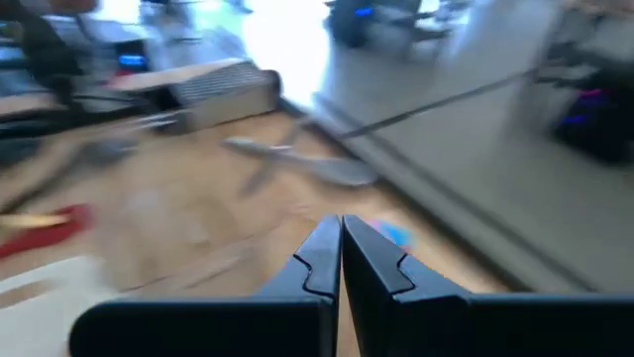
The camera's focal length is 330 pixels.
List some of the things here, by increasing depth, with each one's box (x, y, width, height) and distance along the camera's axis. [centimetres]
- white plastic part: [0, 256, 119, 101]; 30.1 cm
- red handled tool: [0, 204, 92, 56]; 42.4 cm
- gray box: [172, 61, 109, 67]; 60.3 cm

